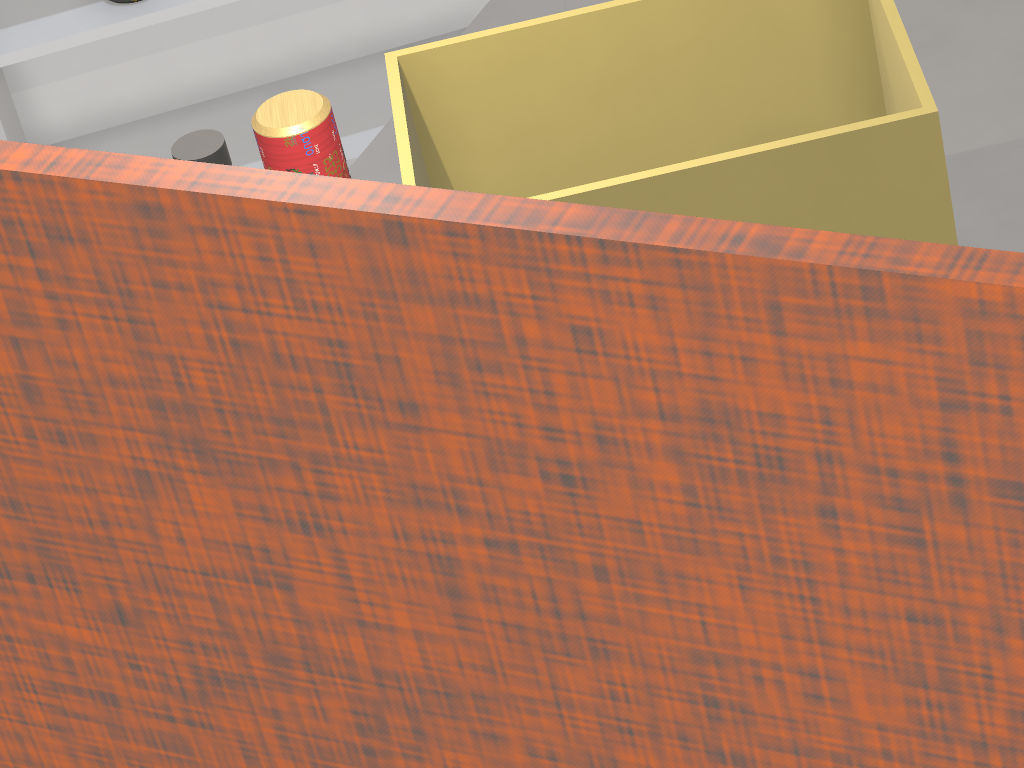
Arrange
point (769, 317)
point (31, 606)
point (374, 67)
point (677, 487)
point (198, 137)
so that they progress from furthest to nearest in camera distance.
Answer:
point (374, 67)
point (198, 137)
point (31, 606)
point (677, 487)
point (769, 317)

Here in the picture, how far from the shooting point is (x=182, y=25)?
3.679 metres

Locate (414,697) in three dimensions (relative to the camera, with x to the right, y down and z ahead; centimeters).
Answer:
(-4.4, 14.1, 147.5)

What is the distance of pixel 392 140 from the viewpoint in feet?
7.610

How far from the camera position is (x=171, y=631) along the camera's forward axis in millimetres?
1527

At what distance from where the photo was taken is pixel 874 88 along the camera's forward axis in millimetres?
2019

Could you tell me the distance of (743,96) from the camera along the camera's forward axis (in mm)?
2012

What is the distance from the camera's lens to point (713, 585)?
1338 mm

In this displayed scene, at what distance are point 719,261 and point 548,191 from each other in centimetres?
81.9

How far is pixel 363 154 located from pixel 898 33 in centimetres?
54.6

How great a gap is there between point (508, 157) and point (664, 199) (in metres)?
0.222

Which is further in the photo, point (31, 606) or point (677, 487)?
point (31, 606)

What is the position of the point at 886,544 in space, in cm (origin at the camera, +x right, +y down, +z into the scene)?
(14.6, 6.3, 127.8)

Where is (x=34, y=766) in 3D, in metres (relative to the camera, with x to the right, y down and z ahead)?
(-0.241, 0.193, 1.653)

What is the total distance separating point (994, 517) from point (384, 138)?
3.733 ft

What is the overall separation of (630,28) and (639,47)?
0.015m

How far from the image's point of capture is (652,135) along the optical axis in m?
2.022

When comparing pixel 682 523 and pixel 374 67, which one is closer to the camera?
pixel 682 523

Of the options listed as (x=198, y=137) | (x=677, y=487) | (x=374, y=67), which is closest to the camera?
(x=677, y=487)

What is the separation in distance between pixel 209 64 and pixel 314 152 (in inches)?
64.21

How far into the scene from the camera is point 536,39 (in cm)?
197.4

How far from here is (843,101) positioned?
2.022m
